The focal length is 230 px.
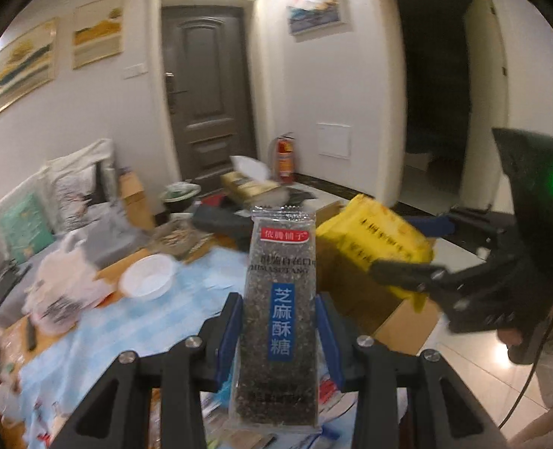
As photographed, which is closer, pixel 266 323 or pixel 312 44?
pixel 266 323

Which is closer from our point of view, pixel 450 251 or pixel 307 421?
pixel 307 421

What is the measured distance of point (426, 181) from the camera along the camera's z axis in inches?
84.65

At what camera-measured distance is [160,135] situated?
4.984 ft

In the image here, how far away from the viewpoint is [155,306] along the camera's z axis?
417mm

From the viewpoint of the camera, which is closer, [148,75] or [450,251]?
[450,251]

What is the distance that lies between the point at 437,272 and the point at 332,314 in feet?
0.221

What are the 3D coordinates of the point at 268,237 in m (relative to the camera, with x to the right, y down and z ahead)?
(-0.005, 0.008, 0.151)

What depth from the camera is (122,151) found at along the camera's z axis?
4.411 ft

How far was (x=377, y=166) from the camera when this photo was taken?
1.551 m

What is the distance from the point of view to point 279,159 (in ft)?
7.062

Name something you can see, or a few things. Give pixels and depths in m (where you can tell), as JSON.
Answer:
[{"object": "yellow pack", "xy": [377, 240], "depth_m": 0.153}, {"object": "box", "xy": [389, 311]}, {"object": "dark door", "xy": [208, 93], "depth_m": 1.822}, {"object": "white bowl", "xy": [148, 275], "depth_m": 0.484}, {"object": "floor", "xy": [467, 341]}, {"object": "blue-white cloth", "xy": [130, 322], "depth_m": 0.375}]

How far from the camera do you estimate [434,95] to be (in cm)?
175.1

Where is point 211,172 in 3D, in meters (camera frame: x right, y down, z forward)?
(-0.635, -0.513, 2.158)

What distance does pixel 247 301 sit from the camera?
12.2 centimetres

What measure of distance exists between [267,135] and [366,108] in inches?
41.49

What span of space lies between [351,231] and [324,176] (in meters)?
1.946

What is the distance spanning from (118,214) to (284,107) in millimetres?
1714
